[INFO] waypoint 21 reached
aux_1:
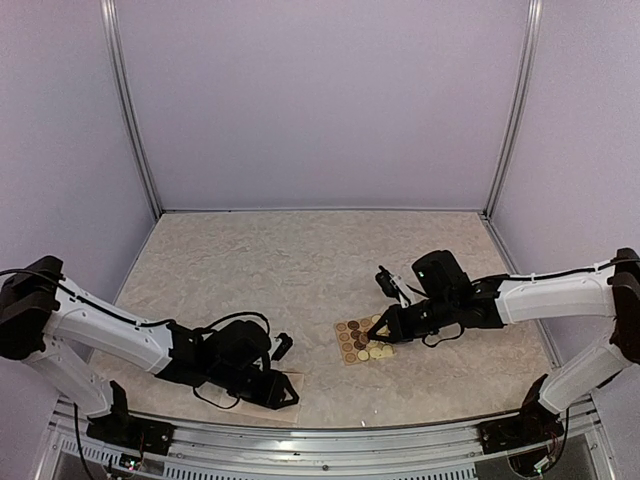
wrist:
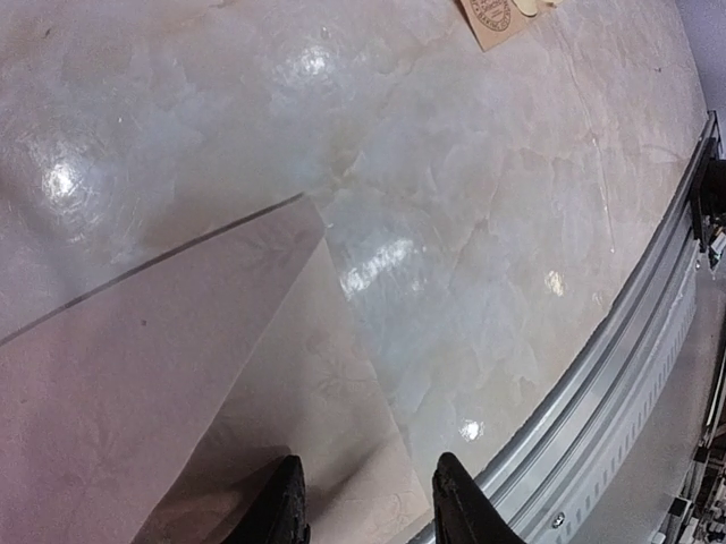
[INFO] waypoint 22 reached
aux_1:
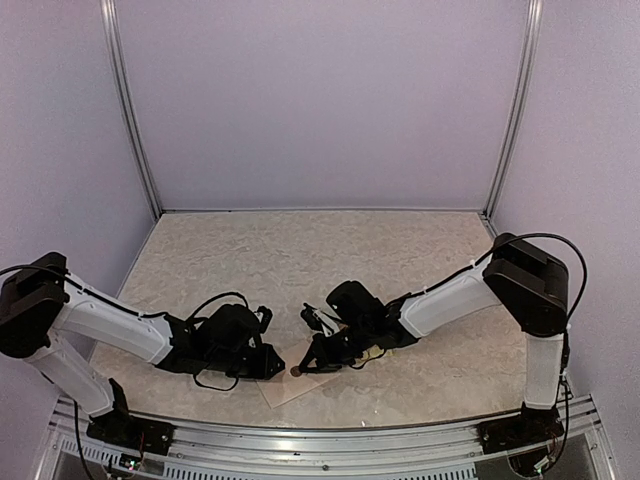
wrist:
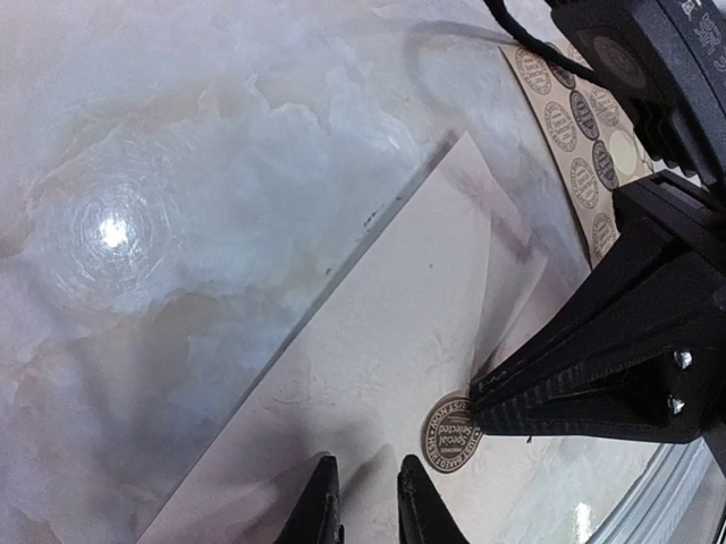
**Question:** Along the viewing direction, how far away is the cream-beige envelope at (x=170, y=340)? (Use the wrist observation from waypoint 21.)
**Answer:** 3.1 inches

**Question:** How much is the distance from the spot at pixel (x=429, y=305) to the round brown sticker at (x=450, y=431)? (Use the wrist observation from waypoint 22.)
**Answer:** 1.6 inches

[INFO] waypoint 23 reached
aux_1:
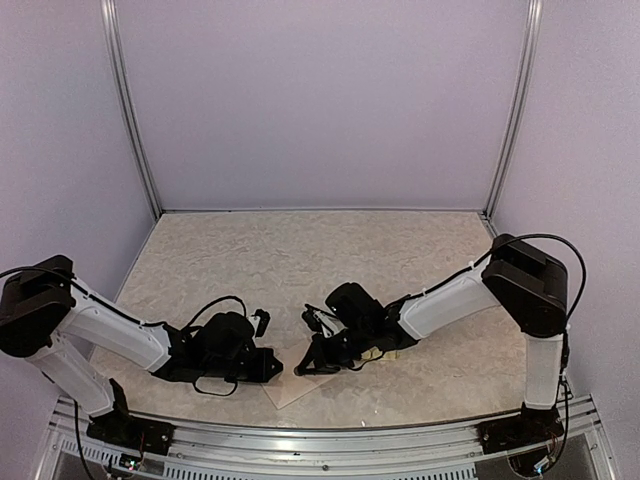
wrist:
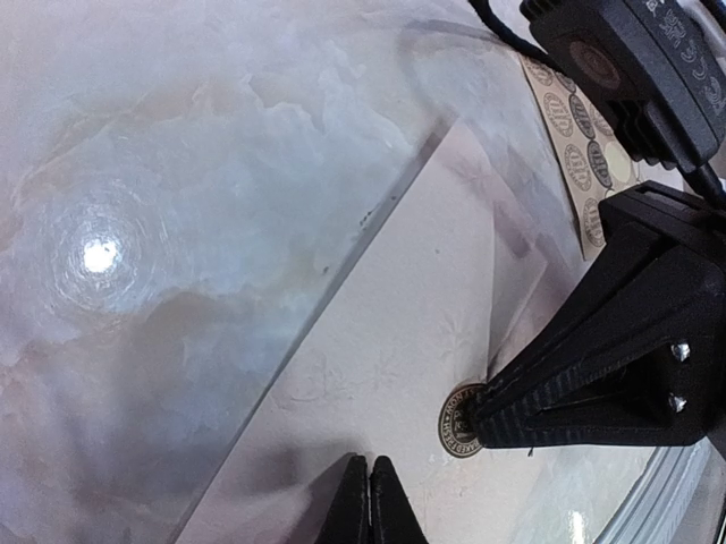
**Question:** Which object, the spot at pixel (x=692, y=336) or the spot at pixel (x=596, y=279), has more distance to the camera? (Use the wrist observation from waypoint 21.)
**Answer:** the spot at pixel (x=692, y=336)

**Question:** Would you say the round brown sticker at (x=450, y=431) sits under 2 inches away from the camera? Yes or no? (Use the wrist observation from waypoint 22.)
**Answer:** no

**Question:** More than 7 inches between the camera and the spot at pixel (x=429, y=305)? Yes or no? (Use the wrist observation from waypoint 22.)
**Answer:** no

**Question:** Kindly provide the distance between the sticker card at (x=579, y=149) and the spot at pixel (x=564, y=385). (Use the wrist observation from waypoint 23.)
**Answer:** 5.4 inches

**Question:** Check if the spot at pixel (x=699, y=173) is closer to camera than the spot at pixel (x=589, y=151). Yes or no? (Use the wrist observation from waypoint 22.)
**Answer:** yes

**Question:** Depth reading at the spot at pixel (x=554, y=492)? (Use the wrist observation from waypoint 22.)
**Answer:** 5.7 inches

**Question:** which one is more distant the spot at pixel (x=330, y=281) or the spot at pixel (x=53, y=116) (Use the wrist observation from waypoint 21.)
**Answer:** the spot at pixel (x=330, y=281)

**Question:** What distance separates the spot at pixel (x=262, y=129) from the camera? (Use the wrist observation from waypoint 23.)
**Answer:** 3.8 inches

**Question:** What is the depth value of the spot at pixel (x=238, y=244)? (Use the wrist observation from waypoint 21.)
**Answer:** 3.4 inches

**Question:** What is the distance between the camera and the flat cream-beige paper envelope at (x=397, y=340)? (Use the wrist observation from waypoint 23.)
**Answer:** 4.3 inches

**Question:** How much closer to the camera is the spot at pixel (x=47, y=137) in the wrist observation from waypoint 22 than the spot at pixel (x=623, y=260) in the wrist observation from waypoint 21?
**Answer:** 4.8 inches

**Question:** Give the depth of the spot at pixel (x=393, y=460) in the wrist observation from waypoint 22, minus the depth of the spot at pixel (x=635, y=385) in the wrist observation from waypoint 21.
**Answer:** -4.4 inches

